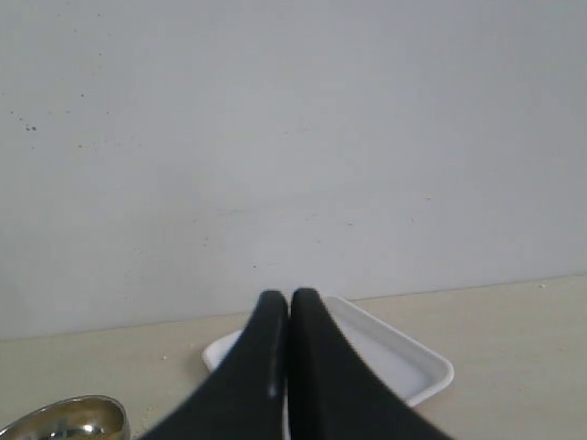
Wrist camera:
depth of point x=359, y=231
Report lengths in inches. 26.7
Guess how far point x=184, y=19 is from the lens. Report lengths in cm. 60.0
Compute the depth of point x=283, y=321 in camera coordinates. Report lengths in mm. 100
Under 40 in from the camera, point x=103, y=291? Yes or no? yes
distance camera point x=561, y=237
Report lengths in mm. 642
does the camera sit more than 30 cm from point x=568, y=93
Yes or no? yes
